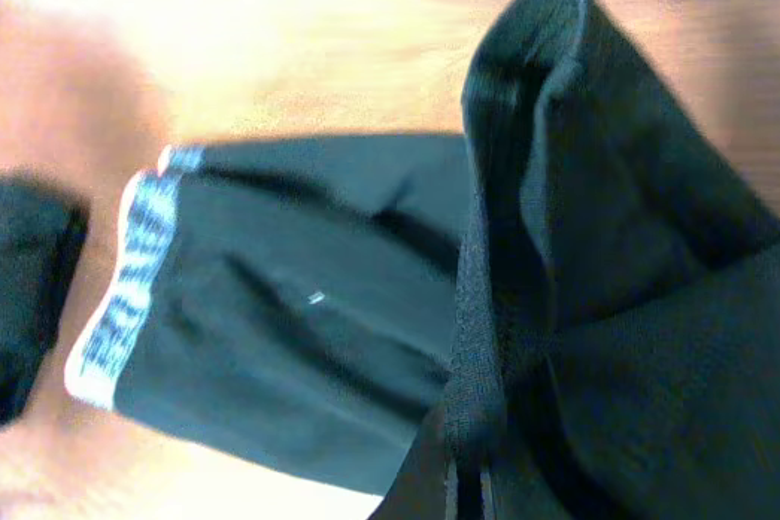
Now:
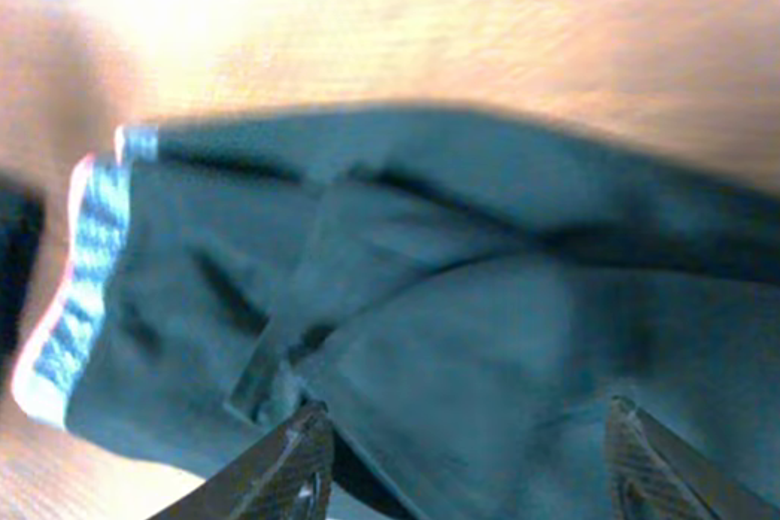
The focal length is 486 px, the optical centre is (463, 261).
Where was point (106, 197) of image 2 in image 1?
[154, 207]
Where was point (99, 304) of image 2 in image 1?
[146, 300]
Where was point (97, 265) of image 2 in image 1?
[145, 266]
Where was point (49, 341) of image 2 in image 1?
[99, 332]
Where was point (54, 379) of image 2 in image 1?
[103, 364]
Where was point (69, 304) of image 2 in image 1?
[118, 300]
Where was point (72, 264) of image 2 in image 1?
[121, 265]
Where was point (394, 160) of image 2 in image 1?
[408, 179]
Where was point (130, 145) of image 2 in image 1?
[176, 160]
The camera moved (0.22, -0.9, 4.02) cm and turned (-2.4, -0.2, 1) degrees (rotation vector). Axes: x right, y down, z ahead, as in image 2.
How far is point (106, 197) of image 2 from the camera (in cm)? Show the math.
Same point in image 1: (154, 207)
Lens distortion: small
With the camera's turn undone = (154, 207) rotated by (2.4, 0.2, -1) degrees = (154, 192)
Shift in x = 154 - 106 = 48 px
Pixels from centre = 154 - 463 = -309 px
Depth = (focal length * move right - pixels from centre * move ahead) / shift = (486 * 0.22 - (-309) * 4.02) / 48 = (106.92 - (-1242.18)) / 48 = 1349.1 / 48 = 28.1 cm
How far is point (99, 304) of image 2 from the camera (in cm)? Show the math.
Same point in image 1: (146, 300)
Lens distortion: small
With the camera's turn undone = (146, 300) rotated by (2.4, 0.2, -1) degrees = (150, 285)
Shift in x = 150 - 99 = 51 px
Pixels from centre = 150 - 463 = -313 px
Depth = (focal length * move right - pixels from centre * move ahead) / shift = (486 * 0.22 - (-313) * 4.02) / 51 = (106.92 - (-1258.26)) / 51 = 1365.18 / 51 = 26.8 cm
